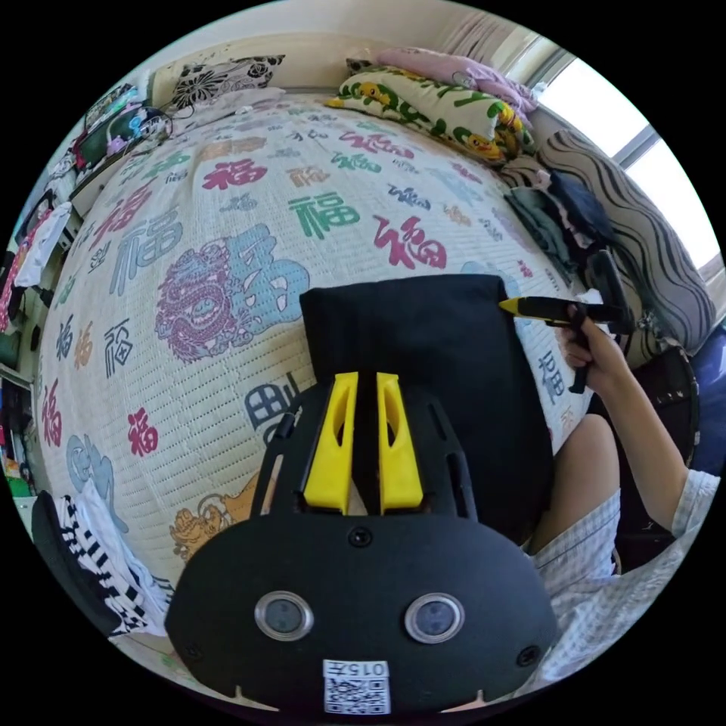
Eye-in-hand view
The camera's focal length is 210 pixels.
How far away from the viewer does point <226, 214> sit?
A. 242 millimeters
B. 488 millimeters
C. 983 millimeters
A

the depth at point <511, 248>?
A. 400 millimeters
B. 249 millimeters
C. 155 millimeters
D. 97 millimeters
A

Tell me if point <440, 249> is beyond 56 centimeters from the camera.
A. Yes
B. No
B

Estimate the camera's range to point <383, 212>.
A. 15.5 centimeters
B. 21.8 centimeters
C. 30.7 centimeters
C

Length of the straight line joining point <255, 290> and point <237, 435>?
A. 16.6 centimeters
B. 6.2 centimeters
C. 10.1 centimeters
A

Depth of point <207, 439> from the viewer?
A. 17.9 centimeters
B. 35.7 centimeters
A

